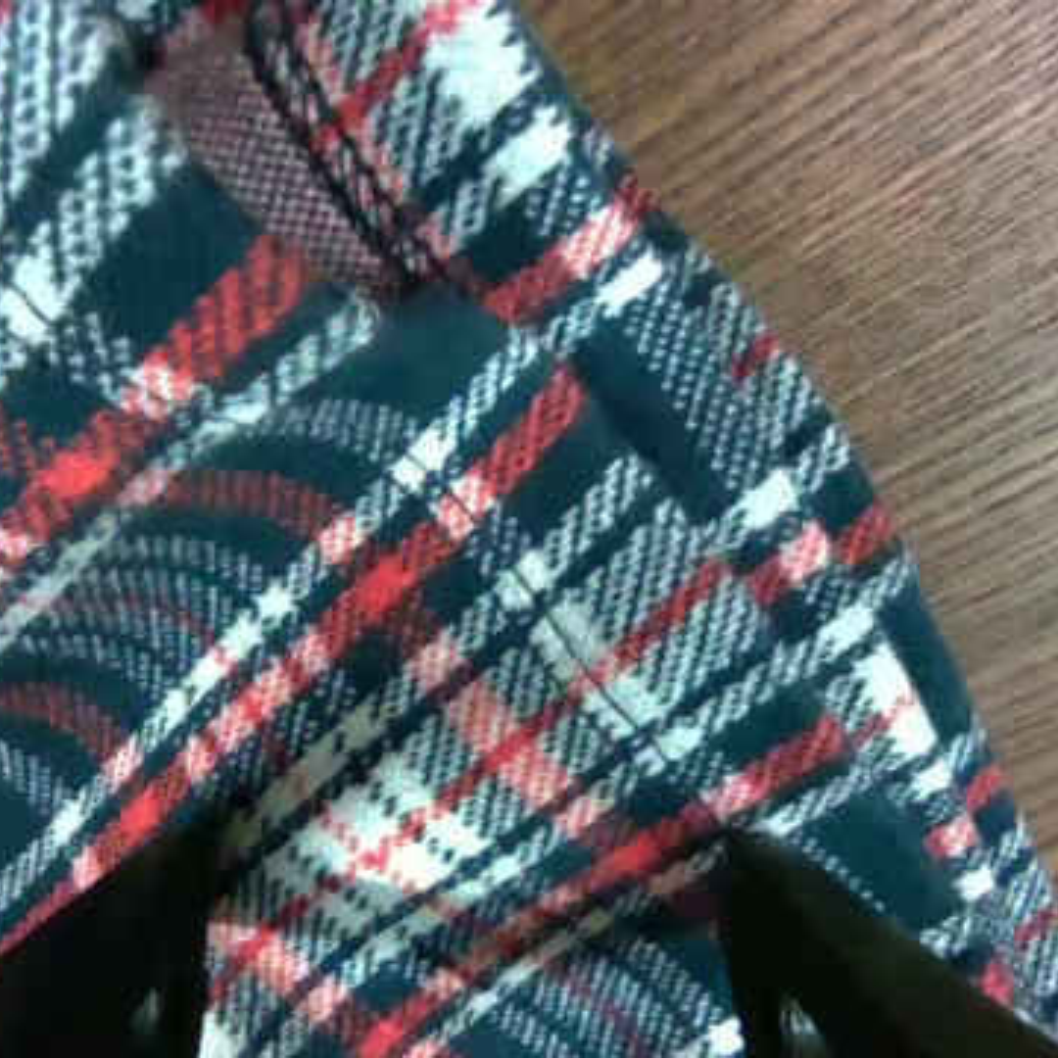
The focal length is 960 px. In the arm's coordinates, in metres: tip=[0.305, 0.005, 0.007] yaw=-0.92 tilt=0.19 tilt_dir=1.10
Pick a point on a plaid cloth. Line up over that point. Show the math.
Plaid cloth: pixel (101, 533)
Spot straight below the gripper: (486, 871)
Gap right in the image ≈ -0.037 m
Gap up in the image ≈ 0.034 m
Image right, in the arm's axes = (cos(yaw), sin(yaw)) = (cos(-0.92), sin(-0.92)) = (0.606, -0.796)
Image up, in the arm's axes = (-sin(yaw), cos(yaw)) = (0.796, 0.606)
Move = gap right * image right + gap up * image up = -0.037 * (0.606, -0.796) + 0.034 * (0.796, 0.606) = (0.005, 0.050) m
New position = tip + move = (0.305, 0.005) + (0.005, 0.050) = (0.310, 0.055) m
Distance to move = sqrt(0.005^2 + 0.050^2) = 0.050 m
Already lined up (within 0.02 m)? 0.050 >= 0.02, so no
